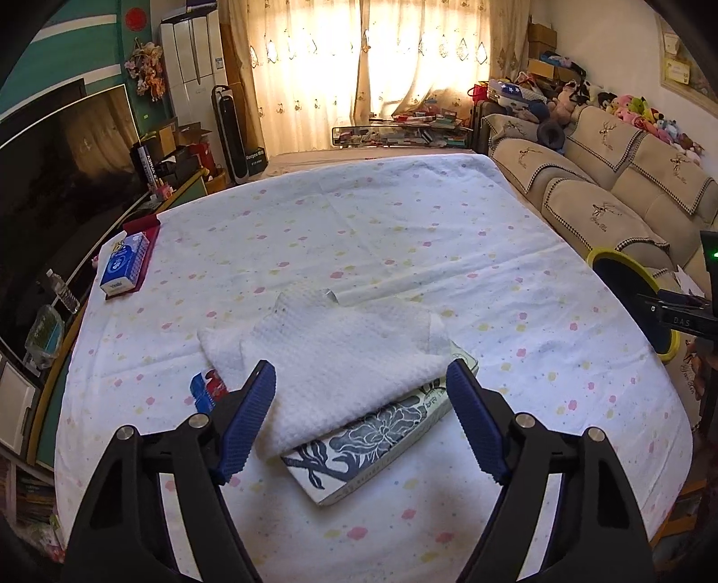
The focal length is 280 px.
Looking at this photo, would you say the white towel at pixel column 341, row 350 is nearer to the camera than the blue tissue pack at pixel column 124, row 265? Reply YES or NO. YES
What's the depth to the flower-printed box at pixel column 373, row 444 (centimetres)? about 12 centimetres
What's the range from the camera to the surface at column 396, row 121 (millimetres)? about 2128 millimetres
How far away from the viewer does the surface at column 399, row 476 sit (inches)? about 5 inches
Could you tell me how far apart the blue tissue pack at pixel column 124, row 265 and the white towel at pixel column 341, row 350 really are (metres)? about 0.28 metres
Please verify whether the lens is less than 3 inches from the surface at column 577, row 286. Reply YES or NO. NO
